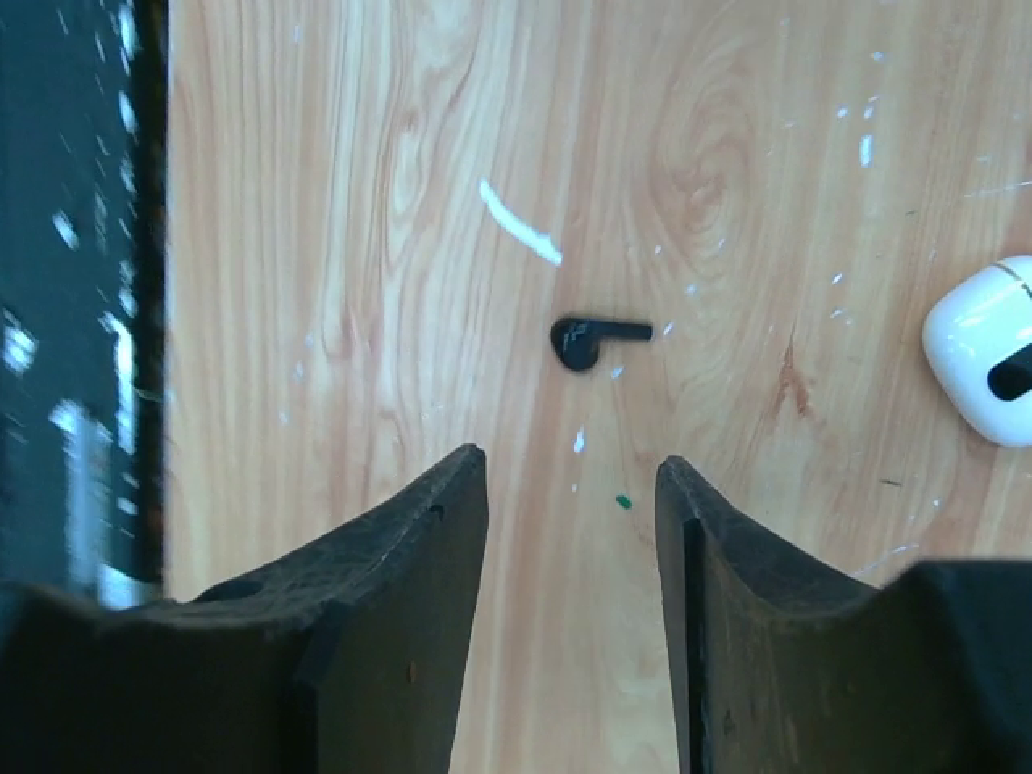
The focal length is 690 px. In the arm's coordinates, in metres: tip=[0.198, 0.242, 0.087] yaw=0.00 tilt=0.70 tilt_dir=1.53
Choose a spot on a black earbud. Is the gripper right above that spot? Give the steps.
Black earbud: at (576, 331)
Spot straight below the gripper: (573, 397)
Error right in the image ≈ 0.002 m
Error up in the image ≈ 0.022 m
Image right, in the arm's axes = (cos(yaw), sin(yaw)) = (cos(0.00), sin(0.00)) = (1.000, 0.000)
Image up, in the arm's axes = (-sin(yaw), cos(yaw)) = (0.000, 1.000)
Move = error right × image right + error up × image up = 0.002 × (1.000, 0.000) + 0.022 × (0.000, 1.000) = (0.002, 0.022) m
Goal = tip + move = (0.198, 0.242) + (0.002, 0.022) = (0.200, 0.264) m
Distance to move = √(0.002² + 0.022²) = 0.022 m
Lined up (within 0.02 m)? 0.022 ≥ 0.02, so no
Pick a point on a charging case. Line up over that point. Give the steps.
Charging case: at (1018, 342)
Spot straight below the gripper: (573, 397)
Error right in the image ≈ 0.126 m
Error up in the image ≈ 0.020 m
Image right, in the arm's axes = (cos(yaw), sin(yaw)) = (cos(0.00), sin(0.00)) = (1.000, 0.000)
Image up, in the arm's axes = (-sin(yaw), cos(yaw)) = (0.000, 1.000)
Move = error right × image right + error up × image up = 0.126 × (1.000, 0.000) + 0.020 × (0.000, 1.000) = (0.126, 0.020) m
Goal = tip + move = (0.198, 0.242) + (0.126, 0.020) = (0.324, 0.262) m
Distance to move = √(0.126² + 0.020²) = 0.128 m
Lined up already (within 0.02 m)? 0.128 ≥ 0.02, so no
